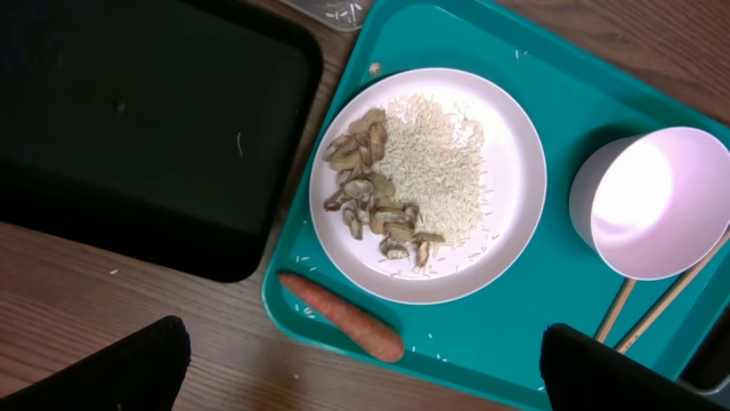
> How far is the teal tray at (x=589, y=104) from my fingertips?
301 millimeters
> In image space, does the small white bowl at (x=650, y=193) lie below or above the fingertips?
Above
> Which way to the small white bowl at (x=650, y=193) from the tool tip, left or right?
Right
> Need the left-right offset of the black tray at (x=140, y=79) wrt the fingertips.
Left by 162 millimeters
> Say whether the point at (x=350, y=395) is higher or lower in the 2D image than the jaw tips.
Lower
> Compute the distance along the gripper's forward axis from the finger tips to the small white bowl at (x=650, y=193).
224 millimeters
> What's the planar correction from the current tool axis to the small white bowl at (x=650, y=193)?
Right by 250 millimeters and down by 59 millimeters
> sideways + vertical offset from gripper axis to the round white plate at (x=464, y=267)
Right by 86 millimeters and down by 118 millimeters
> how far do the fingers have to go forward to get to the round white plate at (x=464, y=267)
196 millimeters
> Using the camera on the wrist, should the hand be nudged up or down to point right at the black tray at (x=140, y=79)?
Up
